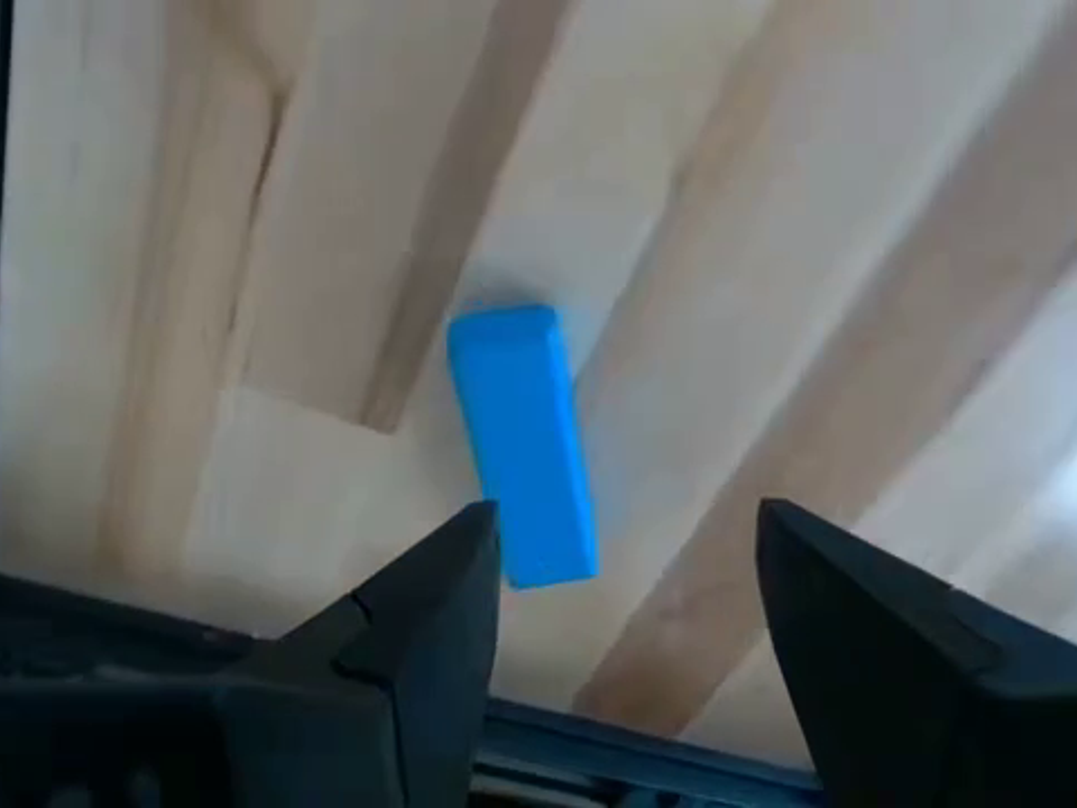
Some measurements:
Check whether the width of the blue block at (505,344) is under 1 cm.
Nope.

